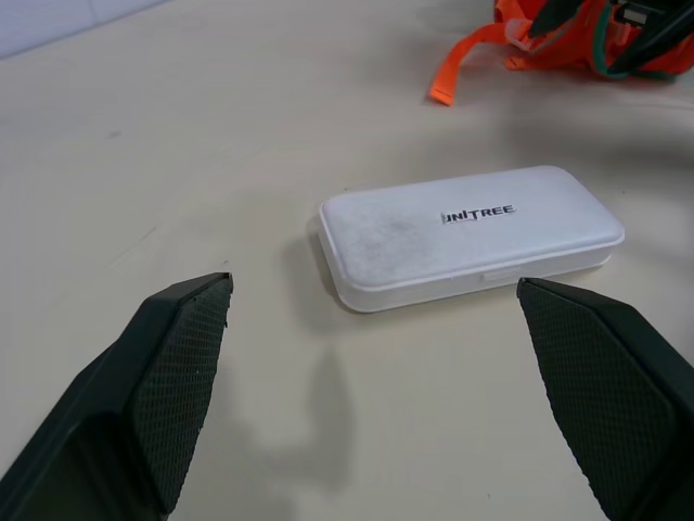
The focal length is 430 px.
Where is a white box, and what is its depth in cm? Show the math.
Location: (468, 230)
Endpoints: (327, 258), (608, 211)
Size in pixels = √((608 − 327)² + (258 − 211)²) = 285 px
Real size ≈ 15.3 cm
Distance from the camera = focal length × real size ÷ size in pixels = 430 × 15.3 ÷ 285 = 23.1 cm
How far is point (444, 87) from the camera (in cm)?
36.6
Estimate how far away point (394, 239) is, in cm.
20.9
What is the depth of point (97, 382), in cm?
6.0
